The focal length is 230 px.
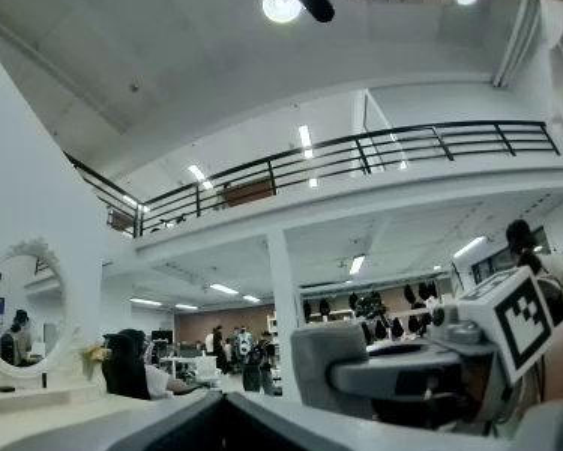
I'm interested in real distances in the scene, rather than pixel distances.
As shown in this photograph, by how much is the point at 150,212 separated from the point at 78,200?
3.046 m

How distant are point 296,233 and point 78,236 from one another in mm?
2673

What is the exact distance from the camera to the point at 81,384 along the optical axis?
0.700 m

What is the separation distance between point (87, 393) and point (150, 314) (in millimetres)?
5065

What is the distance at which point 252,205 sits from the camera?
3.213 meters

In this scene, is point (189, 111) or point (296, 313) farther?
point (189, 111)

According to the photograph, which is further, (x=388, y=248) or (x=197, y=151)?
(x=197, y=151)

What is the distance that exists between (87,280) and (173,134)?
4120 millimetres

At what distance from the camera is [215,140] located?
504.3 centimetres

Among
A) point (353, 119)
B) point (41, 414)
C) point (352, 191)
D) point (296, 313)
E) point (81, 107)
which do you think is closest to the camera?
point (41, 414)

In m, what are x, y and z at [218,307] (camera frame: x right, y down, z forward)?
(-1.867, 2.457, 6.339)

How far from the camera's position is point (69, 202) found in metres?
1.082

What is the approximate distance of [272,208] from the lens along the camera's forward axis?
10.266 feet

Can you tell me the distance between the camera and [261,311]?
266.02 inches

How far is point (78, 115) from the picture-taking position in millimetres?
3680

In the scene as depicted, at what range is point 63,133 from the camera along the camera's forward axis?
148.83 inches

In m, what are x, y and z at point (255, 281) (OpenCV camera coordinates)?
(-0.644, 1.467, 5.810)

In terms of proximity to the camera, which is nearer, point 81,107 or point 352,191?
point 352,191

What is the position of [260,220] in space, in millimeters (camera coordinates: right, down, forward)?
(-285, -77, 3169)

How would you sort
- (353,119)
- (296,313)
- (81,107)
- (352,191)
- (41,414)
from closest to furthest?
1. (41,414)
2. (296,313)
3. (352,191)
4. (81,107)
5. (353,119)

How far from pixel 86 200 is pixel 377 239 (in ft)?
13.666

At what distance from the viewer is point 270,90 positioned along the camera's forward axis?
411.6 centimetres

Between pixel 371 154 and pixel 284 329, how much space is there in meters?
2.818
